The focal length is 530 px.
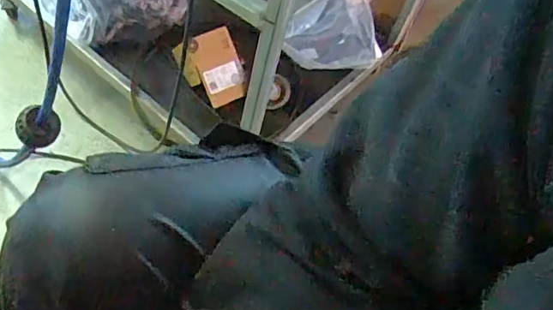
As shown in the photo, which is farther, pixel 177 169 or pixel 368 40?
pixel 368 40

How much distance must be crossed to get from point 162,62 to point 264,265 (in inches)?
33.47

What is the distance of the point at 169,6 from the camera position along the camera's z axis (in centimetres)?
108.3

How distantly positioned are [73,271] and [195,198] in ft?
0.333

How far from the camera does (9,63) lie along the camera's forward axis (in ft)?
3.798

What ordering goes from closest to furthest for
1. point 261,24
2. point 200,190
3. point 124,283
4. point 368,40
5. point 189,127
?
point 124,283 → point 200,190 → point 261,24 → point 189,127 → point 368,40

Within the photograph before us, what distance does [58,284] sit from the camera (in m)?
0.358

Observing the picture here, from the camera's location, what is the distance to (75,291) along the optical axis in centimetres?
36.0

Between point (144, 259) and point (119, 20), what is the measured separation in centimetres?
79.6

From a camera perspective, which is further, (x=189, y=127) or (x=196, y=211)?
(x=189, y=127)

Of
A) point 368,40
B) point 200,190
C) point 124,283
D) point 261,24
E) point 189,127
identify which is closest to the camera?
point 124,283

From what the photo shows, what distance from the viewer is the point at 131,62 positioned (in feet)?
3.616

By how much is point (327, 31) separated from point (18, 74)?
2.333 ft

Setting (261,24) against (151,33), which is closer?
(261,24)

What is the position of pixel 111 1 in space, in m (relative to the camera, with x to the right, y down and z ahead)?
(-0.326, -0.305, 1.002)

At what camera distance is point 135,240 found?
1.197 feet

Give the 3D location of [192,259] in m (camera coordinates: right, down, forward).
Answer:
(-0.060, 0.073, 0.373)

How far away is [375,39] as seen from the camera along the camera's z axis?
1193 millimetres

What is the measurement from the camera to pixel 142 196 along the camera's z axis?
374 mm

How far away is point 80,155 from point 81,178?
69.6 cm

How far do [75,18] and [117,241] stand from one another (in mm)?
756

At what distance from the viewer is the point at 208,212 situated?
0.391 metres

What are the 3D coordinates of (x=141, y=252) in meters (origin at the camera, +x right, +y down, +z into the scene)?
(-0.095, 0.068, 0.365)
